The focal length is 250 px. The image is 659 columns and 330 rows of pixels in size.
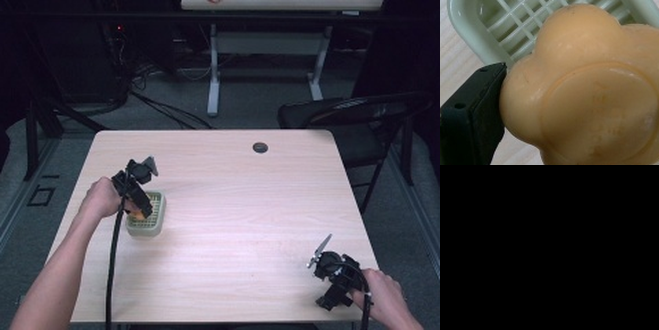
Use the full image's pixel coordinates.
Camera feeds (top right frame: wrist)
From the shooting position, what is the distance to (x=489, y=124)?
0.081 metres

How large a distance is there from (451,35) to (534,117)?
0.112 metres

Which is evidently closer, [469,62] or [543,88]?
[543,88]

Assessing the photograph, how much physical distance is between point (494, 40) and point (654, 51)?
0.092 meters

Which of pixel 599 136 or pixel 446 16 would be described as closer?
pixel 599 136

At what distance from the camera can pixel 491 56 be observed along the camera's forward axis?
0.131 m

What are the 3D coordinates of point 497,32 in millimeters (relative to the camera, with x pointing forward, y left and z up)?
(144, 30, 29)

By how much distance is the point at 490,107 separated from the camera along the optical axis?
0.271 ft

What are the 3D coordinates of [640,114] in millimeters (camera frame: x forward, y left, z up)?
(75, -29, -10)

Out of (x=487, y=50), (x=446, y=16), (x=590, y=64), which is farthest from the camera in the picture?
(x=446, y=16)

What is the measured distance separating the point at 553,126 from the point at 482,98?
0.023 m

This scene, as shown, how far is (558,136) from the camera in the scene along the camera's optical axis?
78mm

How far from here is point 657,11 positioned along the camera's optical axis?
5.01 inches

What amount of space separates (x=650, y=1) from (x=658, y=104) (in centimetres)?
7.2

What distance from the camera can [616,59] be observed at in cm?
7.1

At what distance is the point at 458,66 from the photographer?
6.66 inches

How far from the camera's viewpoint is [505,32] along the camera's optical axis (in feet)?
0.479

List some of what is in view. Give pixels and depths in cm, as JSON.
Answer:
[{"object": "soap", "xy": [593, 96], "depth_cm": 7.4}]
